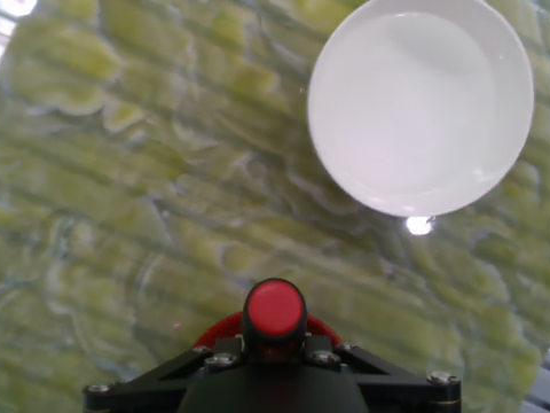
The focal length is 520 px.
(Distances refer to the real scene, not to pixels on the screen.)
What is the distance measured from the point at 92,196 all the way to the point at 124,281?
85mm

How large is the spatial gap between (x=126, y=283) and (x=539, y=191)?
16.26 inches

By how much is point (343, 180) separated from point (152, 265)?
0.201m

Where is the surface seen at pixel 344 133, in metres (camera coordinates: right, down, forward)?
(0.062, -0.065, 0.460)

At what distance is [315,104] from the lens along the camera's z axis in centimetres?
41.8

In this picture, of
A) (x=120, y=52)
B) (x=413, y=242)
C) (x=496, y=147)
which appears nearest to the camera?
(x=496, y=147)

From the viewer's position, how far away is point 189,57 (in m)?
0.472

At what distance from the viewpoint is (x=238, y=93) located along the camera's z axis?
47.9cm

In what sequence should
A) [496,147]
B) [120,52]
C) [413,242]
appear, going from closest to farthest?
[496,147], [120,52], [413,242]

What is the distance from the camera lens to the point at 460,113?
18.39 inches

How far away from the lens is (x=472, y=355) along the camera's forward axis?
1.741 feet

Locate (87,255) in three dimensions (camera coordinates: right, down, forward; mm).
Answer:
(-175, 45, 488)

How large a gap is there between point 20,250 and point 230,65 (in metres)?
0.258

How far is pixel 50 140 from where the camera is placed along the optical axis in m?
0.473

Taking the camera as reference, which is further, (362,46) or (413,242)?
(413,242)

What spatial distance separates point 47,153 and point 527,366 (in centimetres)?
51.8

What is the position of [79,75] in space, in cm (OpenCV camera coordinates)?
(-17.5, -11.7, 46.7)

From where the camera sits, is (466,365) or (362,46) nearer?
(362,46)

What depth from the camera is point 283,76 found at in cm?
48.0

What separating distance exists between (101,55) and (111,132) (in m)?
0.068

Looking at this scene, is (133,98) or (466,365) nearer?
(133,98)

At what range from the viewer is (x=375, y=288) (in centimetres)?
51.4

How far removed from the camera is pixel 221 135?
0.483 metres
